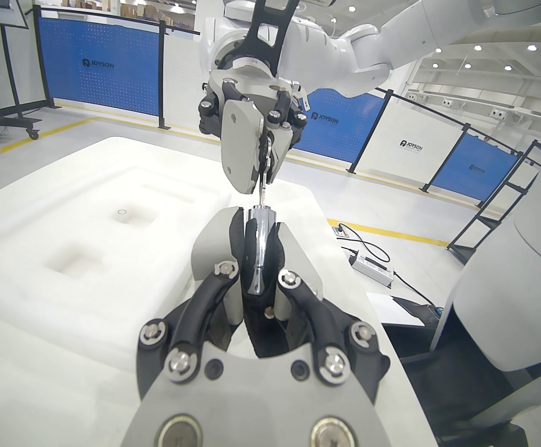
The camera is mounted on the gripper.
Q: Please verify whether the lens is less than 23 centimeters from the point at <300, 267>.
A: yes
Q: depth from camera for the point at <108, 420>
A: about 13.5 centimeters
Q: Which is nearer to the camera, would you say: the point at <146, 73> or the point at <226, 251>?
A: the point at <226, 251>
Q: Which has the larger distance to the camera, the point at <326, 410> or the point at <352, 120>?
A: the point at <352, 120>
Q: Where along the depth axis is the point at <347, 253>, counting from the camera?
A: about 142.2 centimeters
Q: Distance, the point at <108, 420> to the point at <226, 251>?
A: about 16.7 centimeters
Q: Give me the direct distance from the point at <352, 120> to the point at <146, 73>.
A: about 279.5 centimeters
